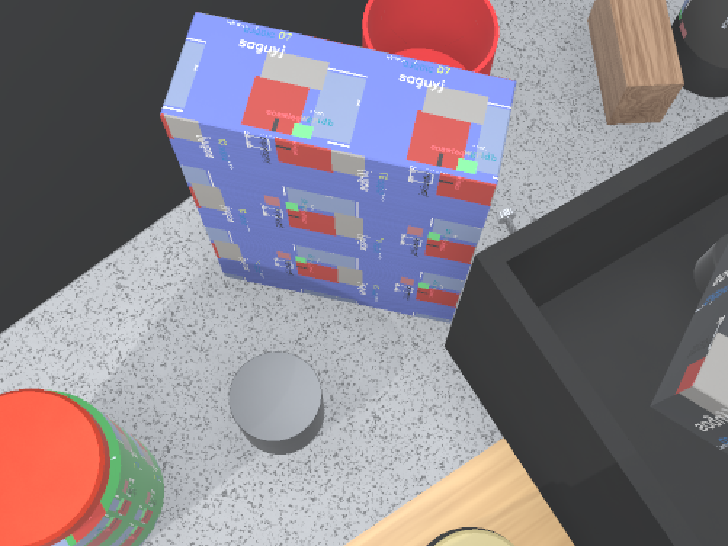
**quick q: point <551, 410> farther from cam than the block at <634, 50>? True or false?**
False.

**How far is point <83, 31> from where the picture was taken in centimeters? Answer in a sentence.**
Point <83, 31> lies at roughly 64.7 centimetres from the camera.

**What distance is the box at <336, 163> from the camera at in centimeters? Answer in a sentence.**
Relative to the camera, the box at <336, 163> sits at a depth of 42.7 centimetres.

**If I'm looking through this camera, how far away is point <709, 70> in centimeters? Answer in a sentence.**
The estimated depth of point <709, 70> from the camera is 65.3 centimetres.

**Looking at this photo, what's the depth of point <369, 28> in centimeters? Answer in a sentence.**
The distance between the lens and point <369, 28> is 61.9 centimetres.

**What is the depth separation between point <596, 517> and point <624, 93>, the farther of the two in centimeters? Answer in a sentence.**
With point <596, 517> set to zero depth, point <624, 93> sits at 14.4 centimetres.

